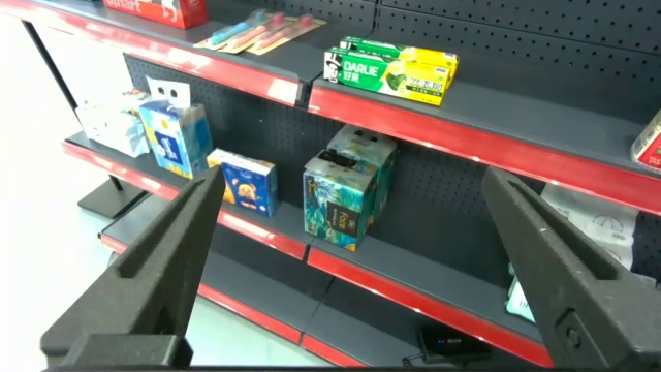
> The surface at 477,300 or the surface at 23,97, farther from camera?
surface at 23,97
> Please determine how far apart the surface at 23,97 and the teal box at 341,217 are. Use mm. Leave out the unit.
2140
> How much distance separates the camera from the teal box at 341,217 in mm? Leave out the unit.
716
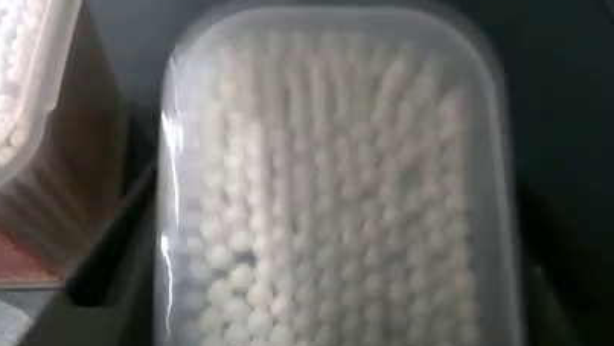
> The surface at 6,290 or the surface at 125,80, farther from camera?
surface at 125,80
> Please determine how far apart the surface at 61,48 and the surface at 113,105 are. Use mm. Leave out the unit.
54
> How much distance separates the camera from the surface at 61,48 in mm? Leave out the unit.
119
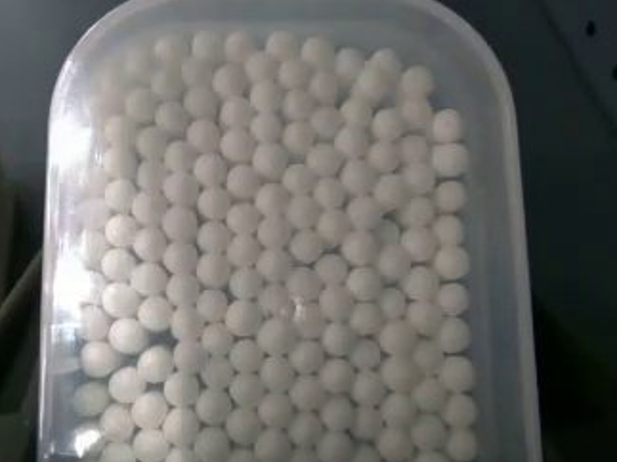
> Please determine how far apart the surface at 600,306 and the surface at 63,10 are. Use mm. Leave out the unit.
238
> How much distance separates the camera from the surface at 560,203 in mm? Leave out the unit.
256
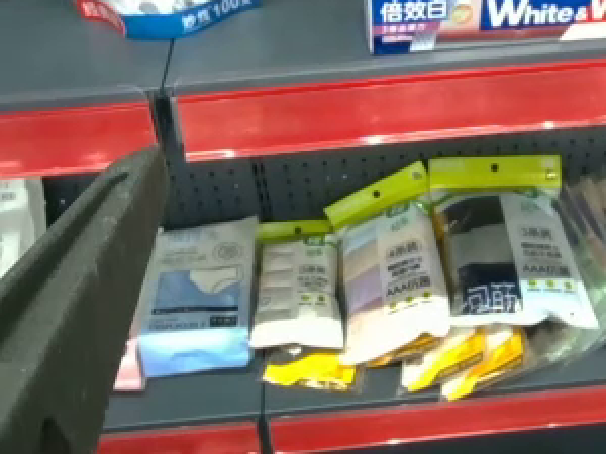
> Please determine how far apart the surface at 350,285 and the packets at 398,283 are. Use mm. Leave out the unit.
70
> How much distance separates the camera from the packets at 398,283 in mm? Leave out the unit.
721
